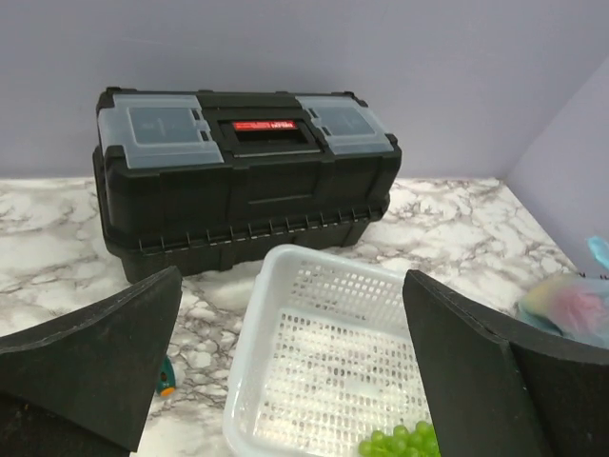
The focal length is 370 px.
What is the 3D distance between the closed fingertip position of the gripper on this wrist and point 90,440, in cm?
8.2

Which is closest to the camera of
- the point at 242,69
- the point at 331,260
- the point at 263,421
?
the point at 263,421

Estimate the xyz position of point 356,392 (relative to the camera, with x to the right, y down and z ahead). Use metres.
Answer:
(0.067, 0.216, 0.503)

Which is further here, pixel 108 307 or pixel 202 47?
pixel 202 47

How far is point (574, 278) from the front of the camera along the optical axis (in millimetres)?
664

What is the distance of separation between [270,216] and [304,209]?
5.2cm

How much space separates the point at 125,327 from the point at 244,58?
54.5 centimetres

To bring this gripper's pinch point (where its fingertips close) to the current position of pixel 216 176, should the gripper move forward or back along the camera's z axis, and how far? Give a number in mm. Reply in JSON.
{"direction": "forward", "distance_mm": 280}

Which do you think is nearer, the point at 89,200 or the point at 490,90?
the point at 89,200

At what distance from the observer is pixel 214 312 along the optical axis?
20.87 inches

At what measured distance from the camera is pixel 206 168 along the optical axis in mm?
417

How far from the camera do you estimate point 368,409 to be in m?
0.49

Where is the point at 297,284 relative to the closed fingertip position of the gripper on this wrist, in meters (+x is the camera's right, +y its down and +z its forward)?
(-0.007, 0.054, 0.383)

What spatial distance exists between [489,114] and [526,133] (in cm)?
15.8

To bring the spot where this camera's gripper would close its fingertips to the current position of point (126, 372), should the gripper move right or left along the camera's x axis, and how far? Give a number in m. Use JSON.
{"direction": "left", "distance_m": 0.046}

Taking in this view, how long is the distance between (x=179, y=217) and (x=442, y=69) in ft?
1.80

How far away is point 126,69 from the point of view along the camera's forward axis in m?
0.53

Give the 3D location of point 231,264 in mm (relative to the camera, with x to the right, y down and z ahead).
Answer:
(-115, 48, 571)

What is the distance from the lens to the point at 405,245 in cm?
72.5

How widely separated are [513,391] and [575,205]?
0.97m

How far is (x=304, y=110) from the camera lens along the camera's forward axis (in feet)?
1.82

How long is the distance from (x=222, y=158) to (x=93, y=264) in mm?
262

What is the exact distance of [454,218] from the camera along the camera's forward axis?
0.82m

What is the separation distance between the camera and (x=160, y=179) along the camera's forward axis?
39.8 centimetres

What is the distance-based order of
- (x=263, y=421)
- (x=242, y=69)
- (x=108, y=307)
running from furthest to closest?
(x=242, y=69) → (x=263, y=421) → (x=108, y=307)

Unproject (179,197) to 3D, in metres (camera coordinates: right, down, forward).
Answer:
(-0.146, -0.040, 0.424)

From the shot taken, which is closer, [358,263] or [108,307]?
[108,307]
